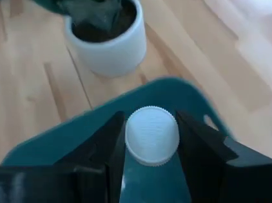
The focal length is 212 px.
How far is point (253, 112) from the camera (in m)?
0.248
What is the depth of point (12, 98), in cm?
30.6
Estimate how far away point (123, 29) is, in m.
0.239
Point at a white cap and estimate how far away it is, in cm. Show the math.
Pixel: (151, 140)
Edges: (152, 106), (152, 166)
Size in pixels = 166 - 106 = 60 px
Actual size ≈ 2.8 cm
Distance from the camera = focal length · actual size / size in pixels = 212 · 2.8 / 60 = 9.9 cm
